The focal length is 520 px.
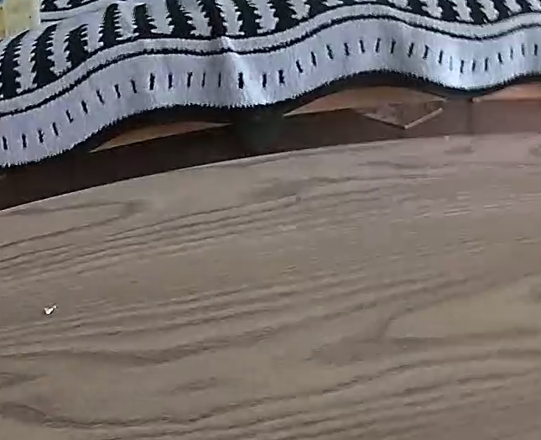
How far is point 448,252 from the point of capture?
0.278m

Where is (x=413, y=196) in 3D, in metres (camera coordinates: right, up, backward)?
(0.093, 0.018, -0.329)

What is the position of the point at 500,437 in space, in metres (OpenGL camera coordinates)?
(0.093, -0.081, -0.177)

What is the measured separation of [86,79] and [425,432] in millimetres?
803

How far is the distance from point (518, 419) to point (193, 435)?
135 mm

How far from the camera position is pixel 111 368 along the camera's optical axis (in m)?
0.223

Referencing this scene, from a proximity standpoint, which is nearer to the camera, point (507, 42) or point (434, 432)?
point (434, 432)

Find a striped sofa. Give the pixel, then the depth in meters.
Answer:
(279, 18), 0.858 meters

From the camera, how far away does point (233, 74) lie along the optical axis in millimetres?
847

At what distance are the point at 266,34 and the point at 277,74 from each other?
0.237 feet

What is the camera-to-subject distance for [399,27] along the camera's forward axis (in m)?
0.874

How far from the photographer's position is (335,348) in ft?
0.737

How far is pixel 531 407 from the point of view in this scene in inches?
7.35

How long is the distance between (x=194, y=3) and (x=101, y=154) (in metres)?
0.333

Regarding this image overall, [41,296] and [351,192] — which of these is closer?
[41,296]

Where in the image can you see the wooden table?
[313, 311]

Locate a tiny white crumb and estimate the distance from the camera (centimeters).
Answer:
[49, 309], 26.4 centimeters

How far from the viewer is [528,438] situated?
0.571ft

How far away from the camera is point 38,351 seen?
0.771 feet

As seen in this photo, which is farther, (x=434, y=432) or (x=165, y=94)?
(x=165, y=94)
